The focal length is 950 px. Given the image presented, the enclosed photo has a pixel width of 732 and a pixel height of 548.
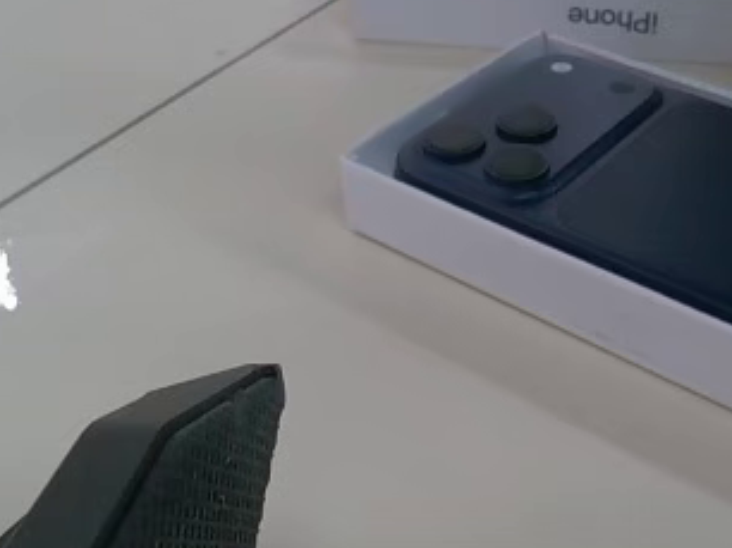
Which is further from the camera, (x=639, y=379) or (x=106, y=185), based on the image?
(x=106, y=185)

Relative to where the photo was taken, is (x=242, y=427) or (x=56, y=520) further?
(x=242, y=427)

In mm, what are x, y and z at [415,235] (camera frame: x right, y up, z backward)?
(13, 9, -233)

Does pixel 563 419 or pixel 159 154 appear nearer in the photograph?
pixel 563 419

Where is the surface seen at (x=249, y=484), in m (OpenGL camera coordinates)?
(-0.011, -0.021, -0.095)

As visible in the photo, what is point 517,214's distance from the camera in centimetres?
21.4

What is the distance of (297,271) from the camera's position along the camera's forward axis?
0.24m

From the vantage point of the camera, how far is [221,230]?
0.846 ft

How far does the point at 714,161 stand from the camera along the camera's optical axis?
0.23 meters

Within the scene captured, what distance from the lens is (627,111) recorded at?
0.24 meters

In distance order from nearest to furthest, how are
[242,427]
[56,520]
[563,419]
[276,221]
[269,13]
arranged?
1. [56,520]
2. [242,427]
3. [563,419]
4. [276,221]
5. [269,13]

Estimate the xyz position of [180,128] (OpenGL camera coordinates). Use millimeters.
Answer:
(-55, 45, -302)

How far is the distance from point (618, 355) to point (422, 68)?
0.498 ft

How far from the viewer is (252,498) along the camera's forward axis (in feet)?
0.32

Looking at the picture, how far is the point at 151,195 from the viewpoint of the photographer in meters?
0.28

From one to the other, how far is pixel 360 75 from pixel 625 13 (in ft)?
0.30

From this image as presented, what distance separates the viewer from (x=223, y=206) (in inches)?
10.51

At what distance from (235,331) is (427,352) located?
0.04 meters

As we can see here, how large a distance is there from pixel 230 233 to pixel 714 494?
142mm

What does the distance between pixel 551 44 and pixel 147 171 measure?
123 mm

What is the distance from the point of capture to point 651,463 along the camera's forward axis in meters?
0.18

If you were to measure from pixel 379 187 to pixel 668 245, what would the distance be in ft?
0.24

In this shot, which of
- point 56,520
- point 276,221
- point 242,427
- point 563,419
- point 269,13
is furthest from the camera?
point 269,13
